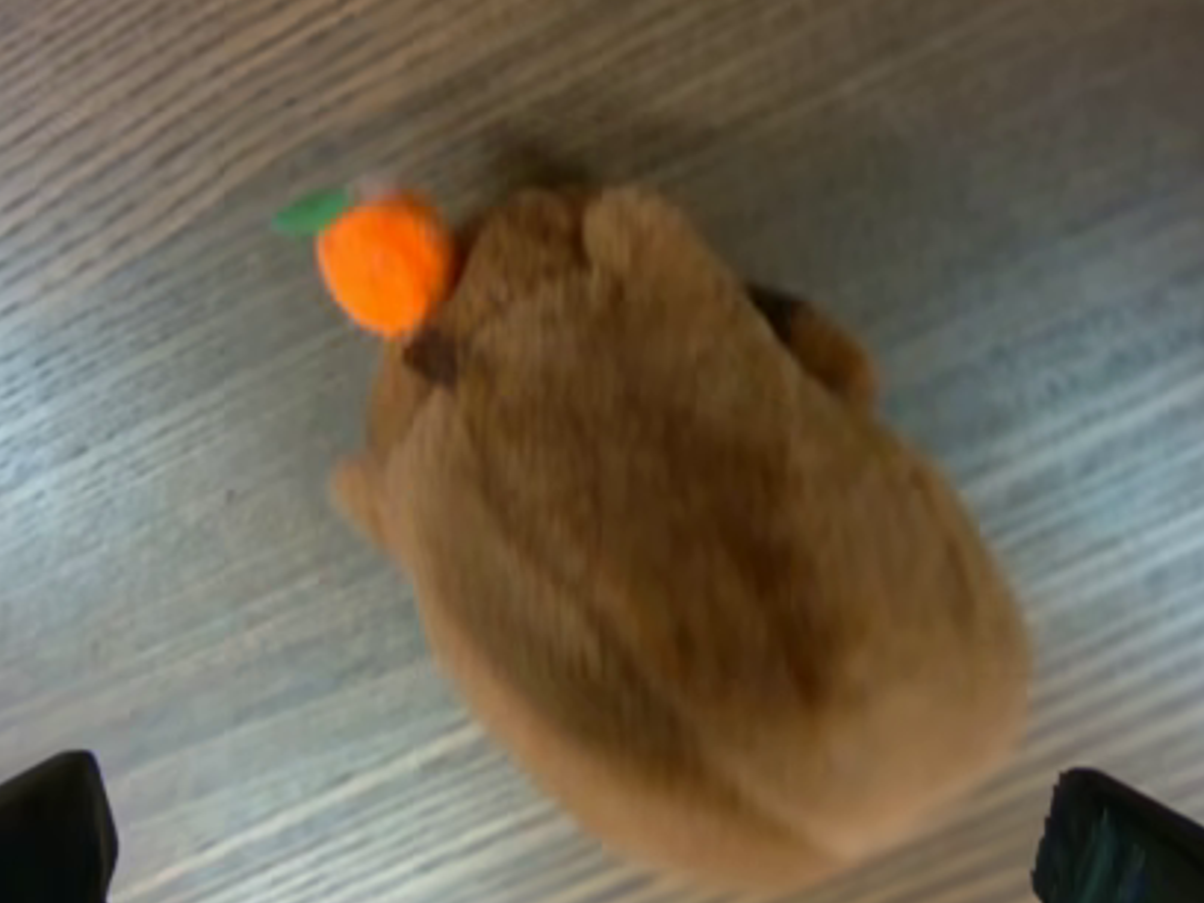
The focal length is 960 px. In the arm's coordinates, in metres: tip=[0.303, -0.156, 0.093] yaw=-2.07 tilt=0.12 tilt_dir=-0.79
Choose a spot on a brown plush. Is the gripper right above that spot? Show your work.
Brown plush: at (715, 606)
Where the gripper would land: (583, 614)
Offset right in the image ~ 0.017 m
Offset up in the image ~ 0.002 m
Image right, in the arm's axes = (cos(yaw), sin(yaw)) = (cos(-2.07), sin(-2.07)) = (-0.479, -0.878)
Image up, in the arm's axes = (-sin(yaw), cos(yaw)) = (0.878, -0.479)
Move = offset right * image right + offset up * image up = 0.017 * (-0.479, -0.878) + 0.002 * (0.878, -0.479) = (-0.006, -0.016) m
Goal = tip + move = (0.303, -0.156) + (-0.006, -0.016) = (0.297, -0.172) m
Distance to move = sqrt((-0.006)**2 + (-0.016)**2) = 0.017 m
Lined up (within 0.02 m)? 0.017 < 0.02, so yes
